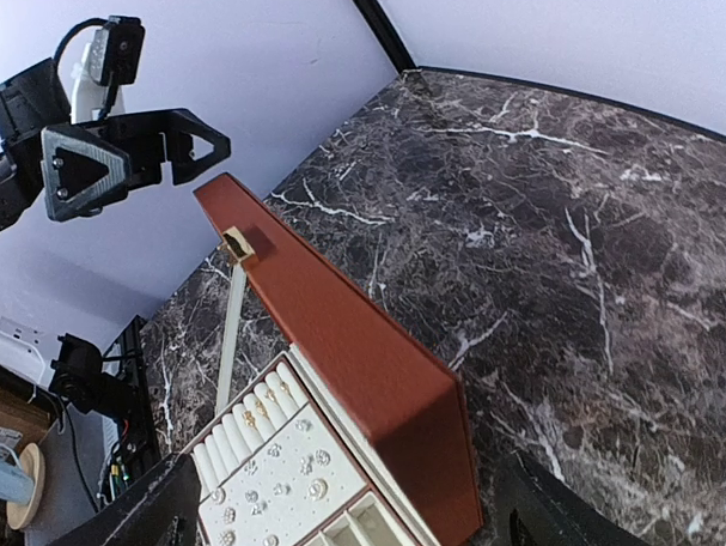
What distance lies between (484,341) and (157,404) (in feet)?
1.504

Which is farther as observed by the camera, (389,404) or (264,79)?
(264,79)

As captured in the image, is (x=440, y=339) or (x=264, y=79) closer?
(x=440, y=339)

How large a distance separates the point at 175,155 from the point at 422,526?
336 mm

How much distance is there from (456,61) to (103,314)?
789mm

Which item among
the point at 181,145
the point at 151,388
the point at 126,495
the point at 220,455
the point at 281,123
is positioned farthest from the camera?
the point at 281,123

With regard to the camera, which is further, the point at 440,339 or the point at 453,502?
the point at 440,339

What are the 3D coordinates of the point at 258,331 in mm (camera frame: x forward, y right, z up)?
(496, -129, -72)

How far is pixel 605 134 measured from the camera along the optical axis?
38.6 cm

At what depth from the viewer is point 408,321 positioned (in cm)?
39.1

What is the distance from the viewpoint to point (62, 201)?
22.0 centimetres

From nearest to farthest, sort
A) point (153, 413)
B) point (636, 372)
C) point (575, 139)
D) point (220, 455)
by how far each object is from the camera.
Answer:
point (636, 372) < point (220, 455) < point (575, 139) < point (153, 413)

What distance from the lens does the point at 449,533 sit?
0.179 meters

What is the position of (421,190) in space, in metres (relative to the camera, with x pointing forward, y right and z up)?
(0.489, 0.072, 0.099)

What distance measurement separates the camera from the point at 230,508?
0.286 m

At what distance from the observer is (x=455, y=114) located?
54.7 cm

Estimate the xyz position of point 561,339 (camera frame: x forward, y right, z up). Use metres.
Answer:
(0.301, 0.159, -0.053)

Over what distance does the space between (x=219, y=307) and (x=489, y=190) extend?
40.1 centimetres

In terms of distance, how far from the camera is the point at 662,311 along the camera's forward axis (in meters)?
0.264

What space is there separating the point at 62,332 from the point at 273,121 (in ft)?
1.859

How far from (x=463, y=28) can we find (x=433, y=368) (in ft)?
1.992

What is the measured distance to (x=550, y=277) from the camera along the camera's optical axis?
1.104 feet

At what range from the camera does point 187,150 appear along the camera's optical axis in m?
0.312
